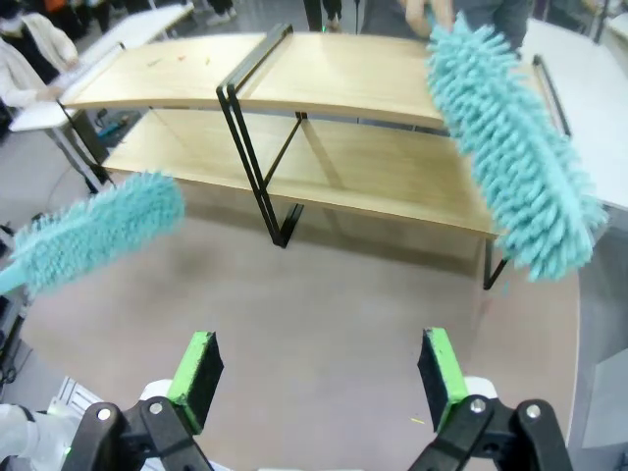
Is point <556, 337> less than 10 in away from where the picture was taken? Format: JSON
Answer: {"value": false}
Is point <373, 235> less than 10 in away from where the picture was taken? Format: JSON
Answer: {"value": false}
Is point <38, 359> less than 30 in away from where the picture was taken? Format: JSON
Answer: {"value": false}
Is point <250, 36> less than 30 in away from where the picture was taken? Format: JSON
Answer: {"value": true}
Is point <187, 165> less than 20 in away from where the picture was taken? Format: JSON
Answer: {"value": false}
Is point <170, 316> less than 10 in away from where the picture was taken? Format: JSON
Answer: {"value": false}
